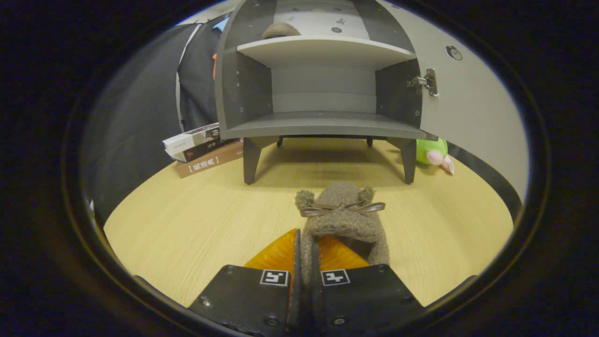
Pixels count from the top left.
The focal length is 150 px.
<question>Depth estimate for the wooden table at [186, 224], please.
(1) 105.6 centimetres
(2) 19.0 centimetres
(3) 59.6 centimetres
(4) 33.7 centimetres</question>
<answer>(2)</answer>
<question>Of the spot at pixel [303, 130] and the spot at pixel [235, 197], which lies nearer to the camera?
(1) the spot at pixel [303, 130]
(2) the spot at pixel [235, 197]</question>
<answer>(1)</answer>
<question>Farther one, the spot at pixel [403, 250] or the spot at pixel [260, 230]?
(1) the spot at pixel [403, 250]
(2) the spot at pixel [260, 230]</question>
<answer>(2)</answer>
<question>What is the depth value of the spot at pixel [179, 127]?
(1) 243.5 centimetres
(2) 128.0 centimetres
(3) 67.3 centimetres
(4) 463.3 centimetres</question>
<answer>(3)</answer>
<question>the depth at the spot at pixel [335, 249]?
(1) 3.3 centimetres
(2) 4.9 centimetres
(3) 7.2 centimetres
(4) 10.7 centimetres</question>
<answer>(4)</answer>
